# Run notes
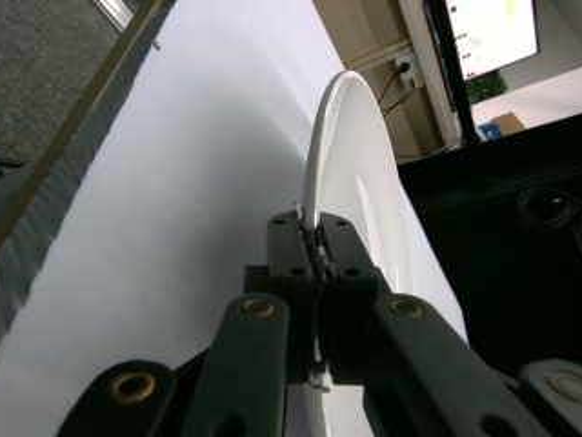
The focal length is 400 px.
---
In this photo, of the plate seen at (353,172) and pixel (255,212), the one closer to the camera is pixel (255,212).
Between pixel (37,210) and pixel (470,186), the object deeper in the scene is pixel (470,186).
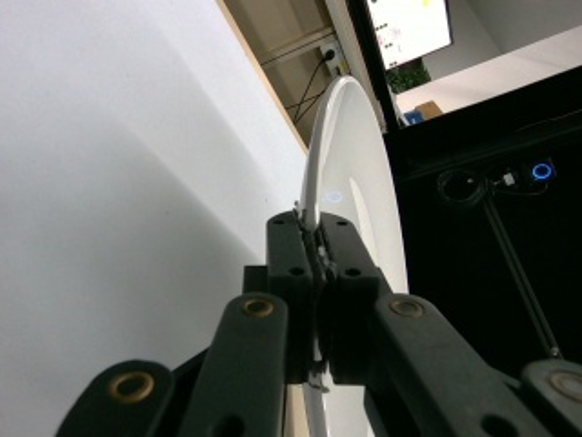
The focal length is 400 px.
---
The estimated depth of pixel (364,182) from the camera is 257 mm.
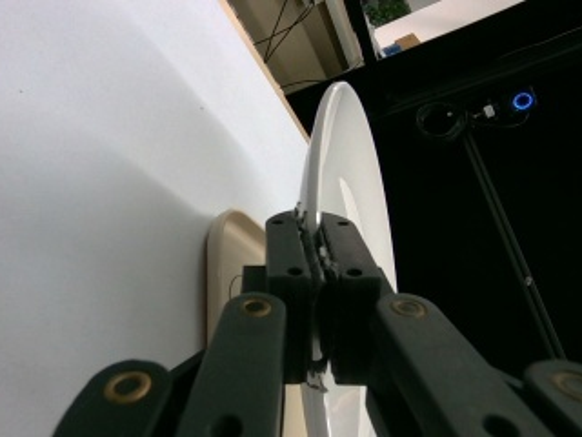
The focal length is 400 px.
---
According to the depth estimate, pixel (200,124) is 272 mm from the camera.
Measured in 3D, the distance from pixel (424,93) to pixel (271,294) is 1335 mm.
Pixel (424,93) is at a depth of 1277 mm.
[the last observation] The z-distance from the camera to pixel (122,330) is 155 mm.
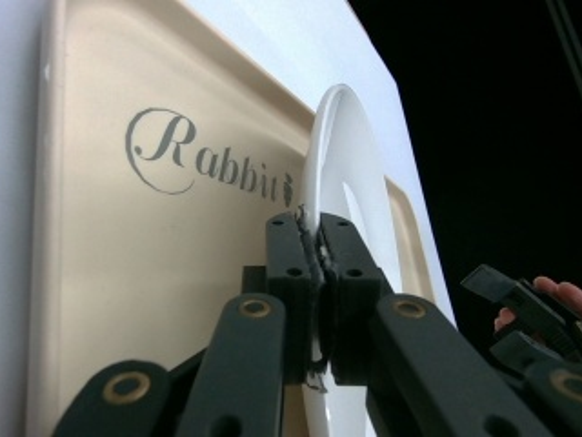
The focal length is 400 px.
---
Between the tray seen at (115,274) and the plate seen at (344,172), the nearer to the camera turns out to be the tray.
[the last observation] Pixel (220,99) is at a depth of 175 mm.
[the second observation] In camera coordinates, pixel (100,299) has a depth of 143 mm.
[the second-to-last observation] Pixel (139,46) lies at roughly 224 mm from the camera.
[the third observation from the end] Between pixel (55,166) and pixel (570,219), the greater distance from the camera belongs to pixel (570,219).
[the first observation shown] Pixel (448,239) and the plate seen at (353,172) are 1276 mm apart.
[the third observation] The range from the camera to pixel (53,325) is 127 mm.
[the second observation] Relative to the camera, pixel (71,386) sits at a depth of 123 mm.
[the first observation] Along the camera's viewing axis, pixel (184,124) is 141 mm out.
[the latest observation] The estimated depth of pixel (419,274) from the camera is 409 mm.
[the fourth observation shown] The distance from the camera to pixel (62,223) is 97 mm.
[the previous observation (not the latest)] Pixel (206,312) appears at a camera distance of 215 mm.
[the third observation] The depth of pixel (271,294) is 83 mm.
